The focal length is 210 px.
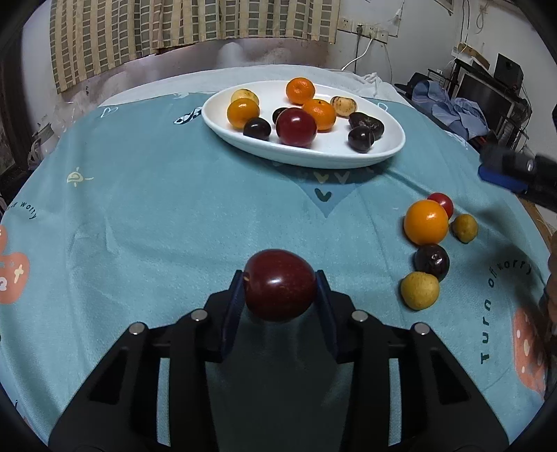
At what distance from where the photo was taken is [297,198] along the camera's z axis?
0.18m

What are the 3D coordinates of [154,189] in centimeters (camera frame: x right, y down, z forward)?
(-11.5, -2.9, 17.3)

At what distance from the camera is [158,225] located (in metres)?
0.15

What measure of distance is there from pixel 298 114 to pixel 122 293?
212 millimetres

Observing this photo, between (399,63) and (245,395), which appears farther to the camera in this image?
(399,63)

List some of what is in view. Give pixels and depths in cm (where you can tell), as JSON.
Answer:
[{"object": "white oval plate", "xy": [313, 160], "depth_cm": 16.8}, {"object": "dark red plum-like fruit", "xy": [280, 284], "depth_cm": 9.7}, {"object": "teal printed tablecloth", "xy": [156, 226], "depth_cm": 14.8}, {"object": "striped curtain", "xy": [173, 27]}]

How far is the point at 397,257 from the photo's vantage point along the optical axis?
144mm

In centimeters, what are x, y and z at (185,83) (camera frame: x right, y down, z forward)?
(-23.1, -34.1, 41.6)

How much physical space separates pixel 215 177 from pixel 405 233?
17.3 cm

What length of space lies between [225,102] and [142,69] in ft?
3.11

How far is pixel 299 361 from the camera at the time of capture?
0.10m

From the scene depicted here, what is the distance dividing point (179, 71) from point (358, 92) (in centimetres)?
89.7

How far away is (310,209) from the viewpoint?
0.556ft

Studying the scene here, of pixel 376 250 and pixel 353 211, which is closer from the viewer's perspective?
pixel 376 250

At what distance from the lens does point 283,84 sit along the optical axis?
0.32 meters

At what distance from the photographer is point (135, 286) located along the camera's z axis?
0.12 meters

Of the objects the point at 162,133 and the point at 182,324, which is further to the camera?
the point at 162,133

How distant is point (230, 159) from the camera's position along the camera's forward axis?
0.20 metres
